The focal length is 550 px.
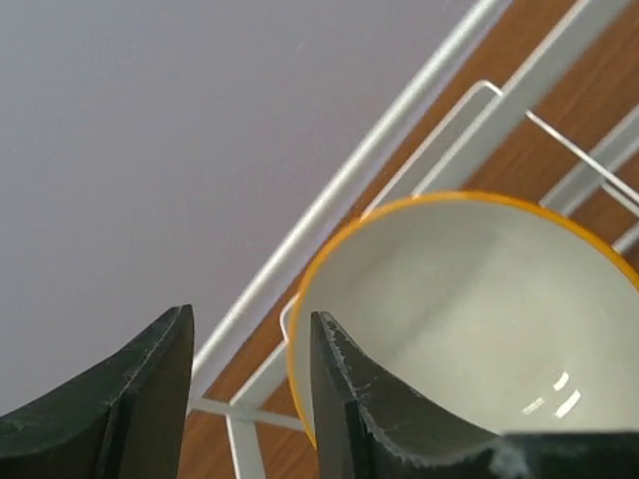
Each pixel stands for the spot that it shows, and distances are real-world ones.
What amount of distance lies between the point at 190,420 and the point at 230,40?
13.06 inches

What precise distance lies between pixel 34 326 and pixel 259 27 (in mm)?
271

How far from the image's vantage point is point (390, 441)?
0.067 meters

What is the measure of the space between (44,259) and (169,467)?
0.989 ft

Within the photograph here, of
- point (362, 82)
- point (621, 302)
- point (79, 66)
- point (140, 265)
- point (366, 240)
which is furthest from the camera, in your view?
point (140, 265)

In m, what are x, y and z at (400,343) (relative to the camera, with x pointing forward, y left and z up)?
(0.194, -0.028, -0.036)

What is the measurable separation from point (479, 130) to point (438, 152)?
22 mm

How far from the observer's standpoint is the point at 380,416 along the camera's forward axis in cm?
8.1

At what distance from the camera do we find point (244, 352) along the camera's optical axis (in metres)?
0.456

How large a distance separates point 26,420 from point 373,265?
122mm

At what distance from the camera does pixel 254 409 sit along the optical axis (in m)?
0.247

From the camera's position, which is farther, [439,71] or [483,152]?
[483,152]

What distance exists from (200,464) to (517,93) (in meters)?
0.391

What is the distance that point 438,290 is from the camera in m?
0.185

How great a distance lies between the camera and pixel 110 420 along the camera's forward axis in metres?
0.076

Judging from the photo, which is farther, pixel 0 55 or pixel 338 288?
pixel 0 55

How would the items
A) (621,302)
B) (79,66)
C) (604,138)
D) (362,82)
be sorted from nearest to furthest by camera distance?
(621,302) → (604,138) → (79,66) → (362,82)

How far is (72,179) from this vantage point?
1.113 feet

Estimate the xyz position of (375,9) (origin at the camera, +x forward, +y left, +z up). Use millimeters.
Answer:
(337, -34, 141)

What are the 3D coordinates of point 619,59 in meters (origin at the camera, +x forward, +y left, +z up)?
(0.279, -0.148, 0.089)

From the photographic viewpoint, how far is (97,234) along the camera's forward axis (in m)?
0.369

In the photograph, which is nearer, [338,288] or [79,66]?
[338,288]

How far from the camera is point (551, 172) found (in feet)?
0.944
